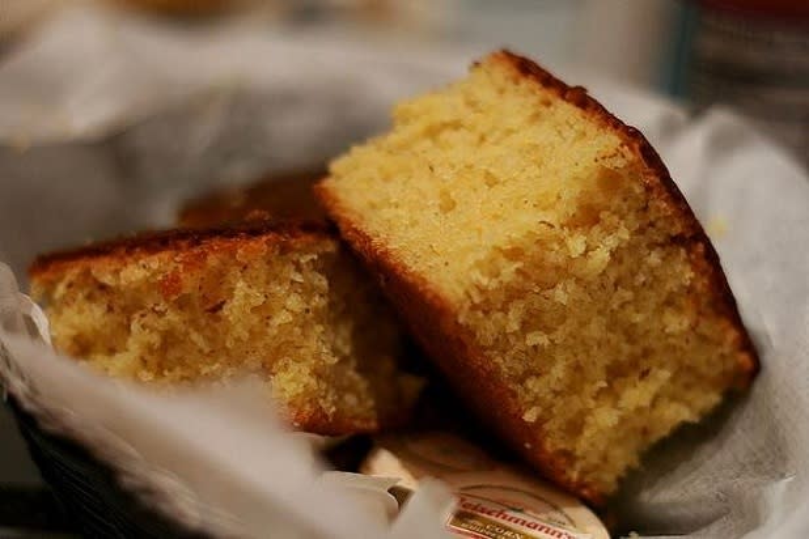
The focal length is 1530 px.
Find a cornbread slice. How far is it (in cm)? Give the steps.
Pixel: (543, 267)
Edge pixels: (406, 102), (677, 424)
Span in pixels = √((677 - 406)² + (424 - 102)²) = 421 px
Actual span ≈ 6.5 cm
Distance from the camera = focal length · actual span / span in pixels = 1530 · 6.5 / 421 = 23.6 cm
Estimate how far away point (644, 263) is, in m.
0.234
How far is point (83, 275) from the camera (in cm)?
24.3
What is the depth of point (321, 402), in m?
0.240
